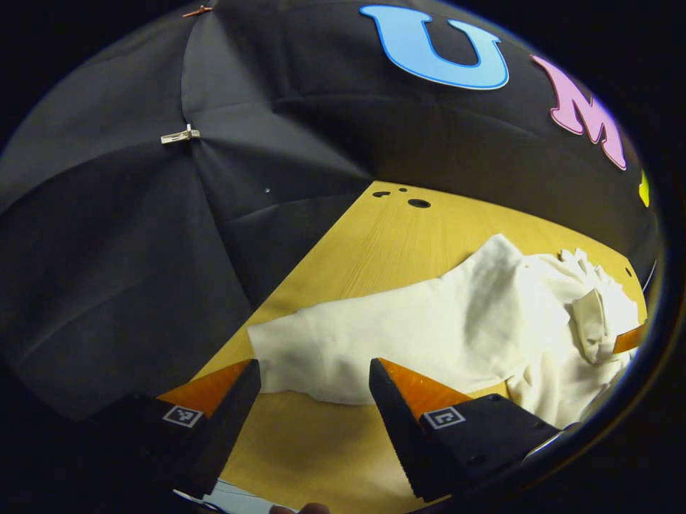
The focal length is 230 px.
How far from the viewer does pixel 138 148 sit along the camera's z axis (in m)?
0.271

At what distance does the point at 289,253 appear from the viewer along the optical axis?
0.633m

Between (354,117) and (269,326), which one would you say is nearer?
(269,326)

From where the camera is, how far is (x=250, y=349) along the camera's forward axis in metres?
0.203

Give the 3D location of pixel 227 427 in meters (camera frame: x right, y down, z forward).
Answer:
(-0.049, 0.089, 0.066)

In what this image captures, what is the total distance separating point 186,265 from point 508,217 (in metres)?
0.797

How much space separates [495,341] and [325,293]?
0.211 meters

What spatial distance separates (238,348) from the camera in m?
0.204

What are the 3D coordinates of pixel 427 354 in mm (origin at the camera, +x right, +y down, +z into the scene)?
(86, 107, 197)

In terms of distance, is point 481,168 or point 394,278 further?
point 481,168

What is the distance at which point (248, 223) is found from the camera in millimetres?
543

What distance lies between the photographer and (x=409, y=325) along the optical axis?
22.9 cm

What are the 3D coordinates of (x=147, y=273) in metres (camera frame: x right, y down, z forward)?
(-0.401, 0.035, 0.348)

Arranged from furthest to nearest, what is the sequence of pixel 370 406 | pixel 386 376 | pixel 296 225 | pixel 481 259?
pixel 296 225, pixel 481 259, pixel 370 406, pixel 386 376

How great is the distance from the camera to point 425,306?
0.251m

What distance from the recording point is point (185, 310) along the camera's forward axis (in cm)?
43.7

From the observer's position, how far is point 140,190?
30.6 centimetres

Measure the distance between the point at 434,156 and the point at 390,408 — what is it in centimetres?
60.4

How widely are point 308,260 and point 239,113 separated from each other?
462mm

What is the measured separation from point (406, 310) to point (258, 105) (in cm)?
60.7

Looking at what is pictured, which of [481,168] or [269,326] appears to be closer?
[269,326]

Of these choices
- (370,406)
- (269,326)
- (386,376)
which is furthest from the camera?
(269,326)

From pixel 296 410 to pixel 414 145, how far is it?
0.629 meters
